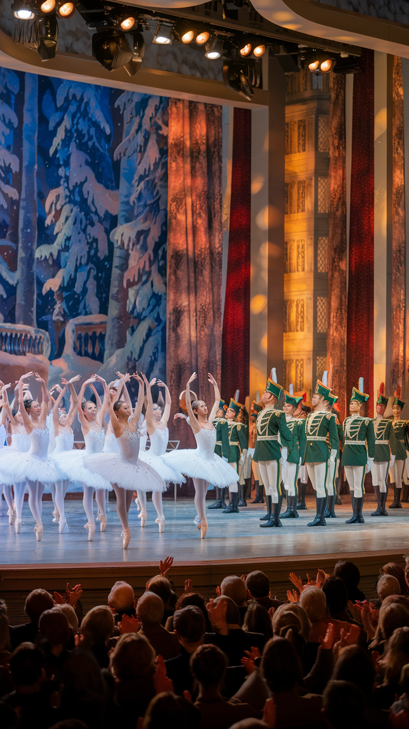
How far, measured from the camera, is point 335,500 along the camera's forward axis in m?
21.6

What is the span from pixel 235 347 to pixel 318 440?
809 cm

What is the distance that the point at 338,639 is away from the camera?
18.5ft

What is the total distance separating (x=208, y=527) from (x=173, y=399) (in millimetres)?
9103

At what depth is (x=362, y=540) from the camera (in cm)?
1348

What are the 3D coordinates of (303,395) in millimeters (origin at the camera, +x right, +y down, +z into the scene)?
(1336, 425, 20906)

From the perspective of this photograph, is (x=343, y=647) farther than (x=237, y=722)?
Yes

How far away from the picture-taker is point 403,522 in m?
17.3

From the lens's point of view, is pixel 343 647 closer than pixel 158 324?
Yes

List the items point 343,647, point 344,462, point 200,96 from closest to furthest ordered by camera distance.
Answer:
point 343,647 → point 344,462 → point 200,96

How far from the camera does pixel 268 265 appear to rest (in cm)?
2431

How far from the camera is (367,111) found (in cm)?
2436

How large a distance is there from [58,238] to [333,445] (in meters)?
8.82

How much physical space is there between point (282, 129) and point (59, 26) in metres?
5.30

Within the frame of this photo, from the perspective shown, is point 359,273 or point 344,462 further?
point 359,273

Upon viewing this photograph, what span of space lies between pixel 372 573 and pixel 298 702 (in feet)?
21.9

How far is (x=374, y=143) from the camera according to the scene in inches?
963

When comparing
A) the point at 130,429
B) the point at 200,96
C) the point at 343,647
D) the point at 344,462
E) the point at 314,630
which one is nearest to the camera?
the point at 343,647

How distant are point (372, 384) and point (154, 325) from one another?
3848mm

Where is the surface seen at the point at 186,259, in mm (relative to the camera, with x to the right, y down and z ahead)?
(-298, -1727, 25437)

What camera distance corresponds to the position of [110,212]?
84.1 feet

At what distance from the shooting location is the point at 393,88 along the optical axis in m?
24.2

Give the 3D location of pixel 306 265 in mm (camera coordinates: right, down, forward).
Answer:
(1749, -1702, 26469)
